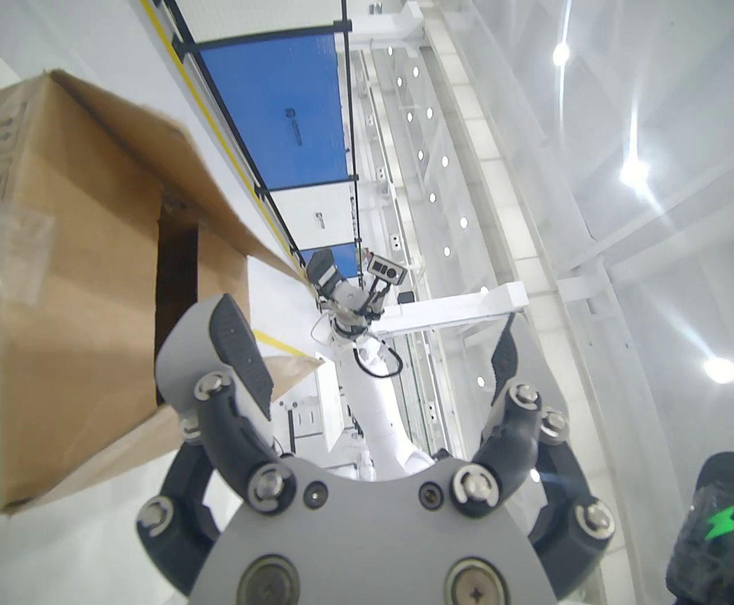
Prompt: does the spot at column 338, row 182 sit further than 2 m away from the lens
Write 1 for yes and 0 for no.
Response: 1

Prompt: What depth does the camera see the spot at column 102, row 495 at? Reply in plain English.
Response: The distance from the camera to the spot at column 102, row 495 is 0.28 m.

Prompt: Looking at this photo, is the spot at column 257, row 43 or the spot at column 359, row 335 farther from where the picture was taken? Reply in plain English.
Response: For the spot at column 257, row 43 versus the spot at column 359, row 335, the deeper object is the spot at column 257, row 43.

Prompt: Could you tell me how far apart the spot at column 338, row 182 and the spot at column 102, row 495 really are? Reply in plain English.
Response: The straight-line distance between the spot at column 338, row 182 and the spot at column 102, row 495 is 3.33 m.

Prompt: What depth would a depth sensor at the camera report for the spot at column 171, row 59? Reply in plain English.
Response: From the viewpoint of this photo, the spot at column 171, row 59 is 1.60 m away.

